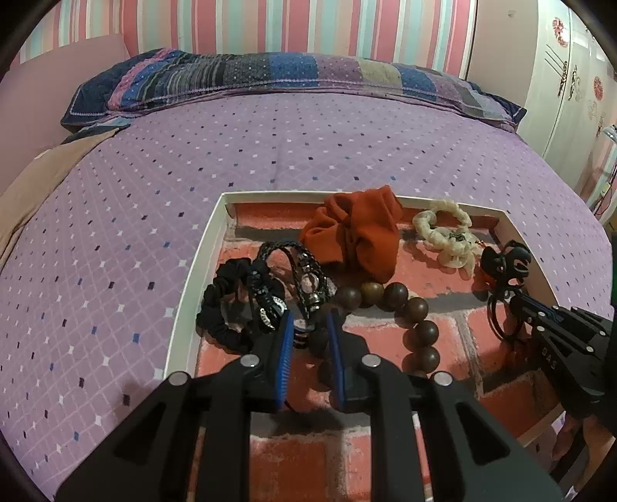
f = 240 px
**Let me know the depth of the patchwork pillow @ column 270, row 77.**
~63.8 cm.

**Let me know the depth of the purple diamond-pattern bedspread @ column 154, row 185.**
~28.0 cm.

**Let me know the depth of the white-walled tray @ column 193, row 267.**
~15.1 cm.

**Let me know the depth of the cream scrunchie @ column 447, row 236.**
~20.6 cm.

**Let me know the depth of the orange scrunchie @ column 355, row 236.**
~16.4 cm.

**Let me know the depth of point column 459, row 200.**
~28.2 cm.

